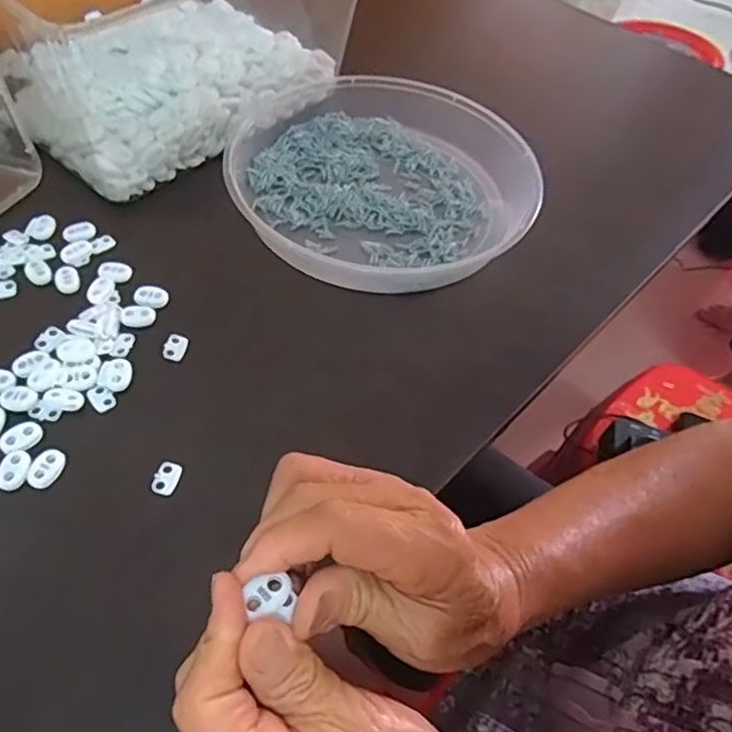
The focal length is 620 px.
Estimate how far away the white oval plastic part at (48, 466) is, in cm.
33.9
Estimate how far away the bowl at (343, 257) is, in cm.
48.5
